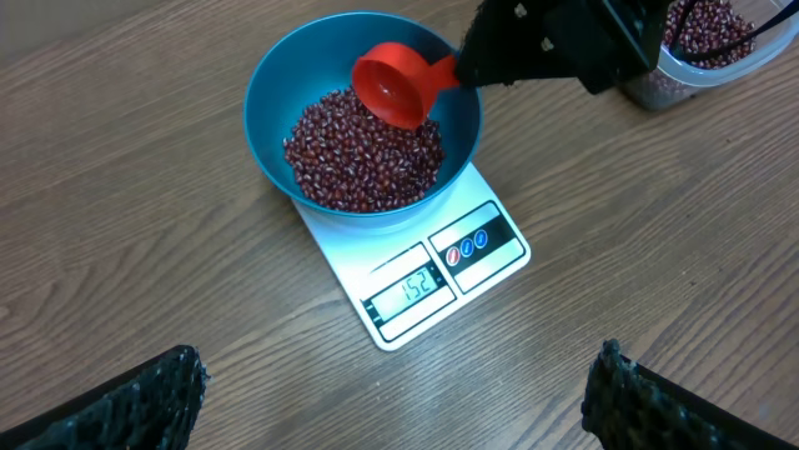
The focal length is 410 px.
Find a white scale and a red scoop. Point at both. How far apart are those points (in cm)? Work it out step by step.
White scale: pixel (417, 269), depth ≈ 33.3 cm
Red scoop: pixel (397, 83), depth ≈ 28.6 cm
Offset across the image ≈ 13.7 cm
Depth offset = 33.3 − 28.6 = 4.7 cm
Distance = √(offset across the image² + depth offset²) = √(13.7² + 4.7²) = 14.5 cm
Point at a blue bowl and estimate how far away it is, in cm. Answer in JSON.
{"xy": [303, 69], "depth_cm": 32.7}
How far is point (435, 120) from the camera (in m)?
0.347
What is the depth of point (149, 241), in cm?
35.0
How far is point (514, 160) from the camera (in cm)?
39.2
